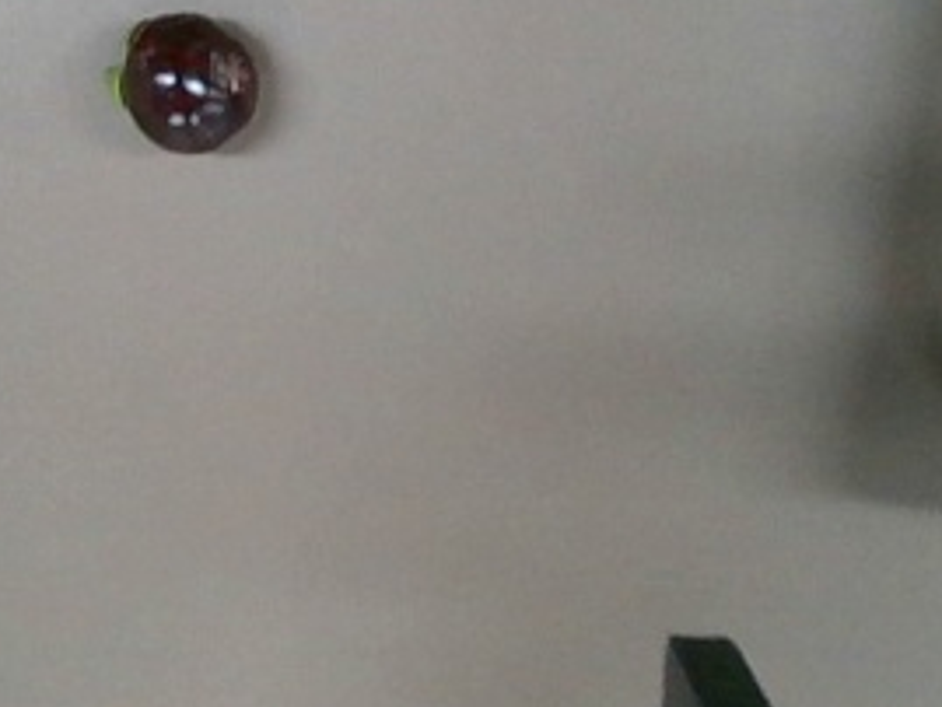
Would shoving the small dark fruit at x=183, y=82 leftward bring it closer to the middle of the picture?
no
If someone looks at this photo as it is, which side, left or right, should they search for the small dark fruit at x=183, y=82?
left
